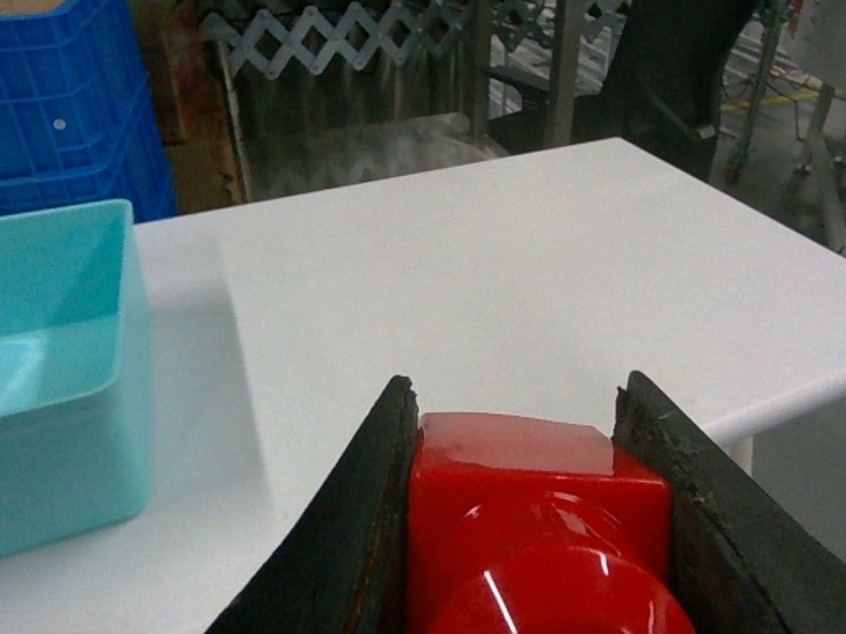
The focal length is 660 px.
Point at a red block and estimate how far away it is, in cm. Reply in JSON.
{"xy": [535, 525], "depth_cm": 7.1}
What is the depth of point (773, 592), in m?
0.06
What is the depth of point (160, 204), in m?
0.97
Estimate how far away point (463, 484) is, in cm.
7.6
